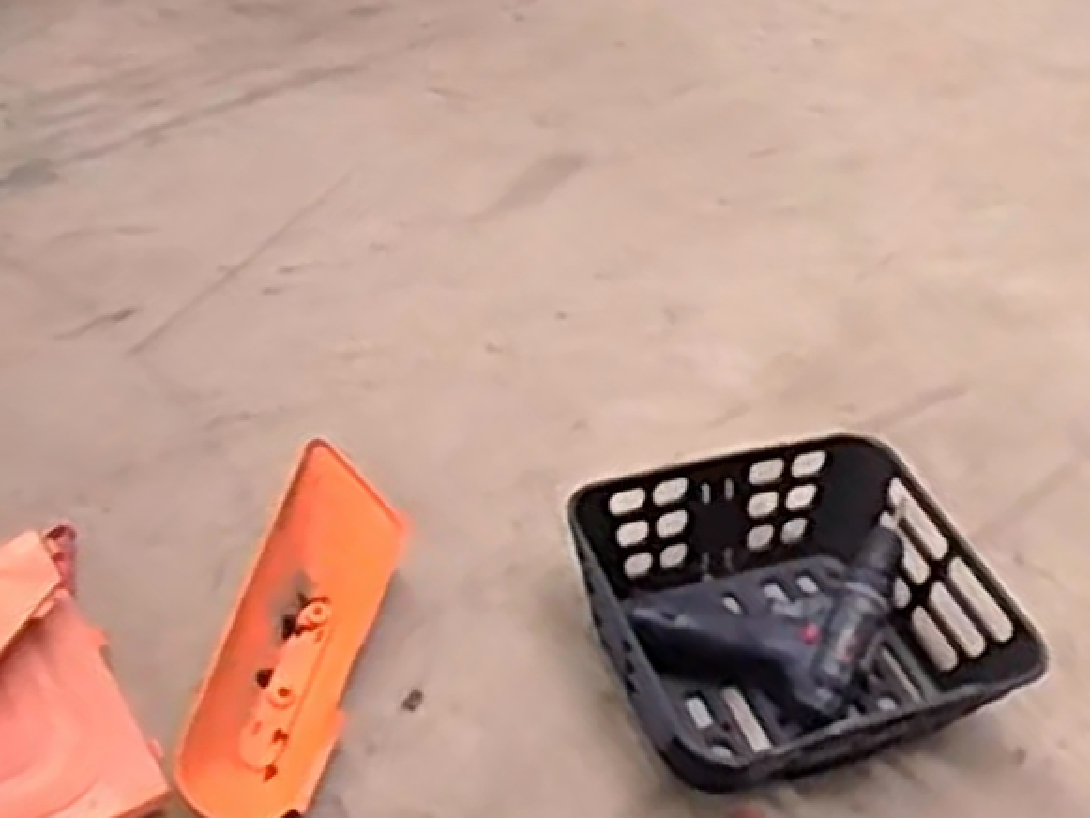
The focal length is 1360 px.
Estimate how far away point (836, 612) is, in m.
1.06
